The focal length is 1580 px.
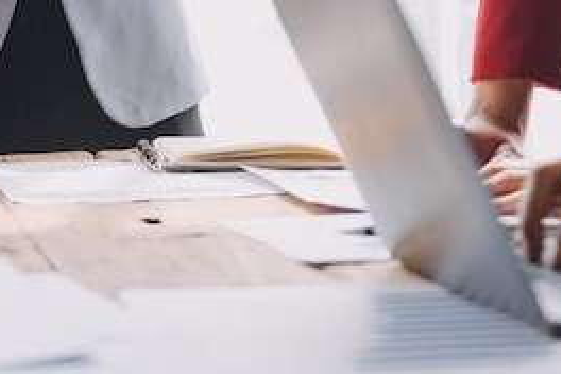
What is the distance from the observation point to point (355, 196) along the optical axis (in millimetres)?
1513

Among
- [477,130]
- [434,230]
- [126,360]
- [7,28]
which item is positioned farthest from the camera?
[7,28]

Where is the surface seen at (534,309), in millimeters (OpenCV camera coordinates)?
(145, 70, 932)

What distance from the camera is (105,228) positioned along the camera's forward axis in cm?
130

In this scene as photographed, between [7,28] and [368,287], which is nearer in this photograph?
[368,287]

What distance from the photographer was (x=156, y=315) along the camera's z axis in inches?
36.8

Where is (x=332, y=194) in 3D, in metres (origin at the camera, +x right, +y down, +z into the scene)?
(0.05, 0.01, 1.52)

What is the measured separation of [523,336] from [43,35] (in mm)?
1449

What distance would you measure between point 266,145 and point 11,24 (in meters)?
0.63

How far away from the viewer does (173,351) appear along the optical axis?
837 mm

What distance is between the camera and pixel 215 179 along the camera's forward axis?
1646 millimetres

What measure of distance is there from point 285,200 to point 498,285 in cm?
56

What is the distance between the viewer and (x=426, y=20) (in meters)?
3.62

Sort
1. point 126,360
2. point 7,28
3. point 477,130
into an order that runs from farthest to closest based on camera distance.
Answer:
point 7,28
point 477,130
point 126,360

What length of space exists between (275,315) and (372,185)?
25 cm

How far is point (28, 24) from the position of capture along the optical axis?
88.3 inches

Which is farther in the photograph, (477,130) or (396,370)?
(477,130)

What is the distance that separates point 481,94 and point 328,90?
0.75 metres

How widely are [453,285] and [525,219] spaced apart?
10 cm

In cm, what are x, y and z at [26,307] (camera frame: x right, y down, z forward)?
(-15, 7, 94)

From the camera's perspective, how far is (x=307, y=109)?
3730 mm

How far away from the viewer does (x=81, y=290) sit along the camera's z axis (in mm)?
1002
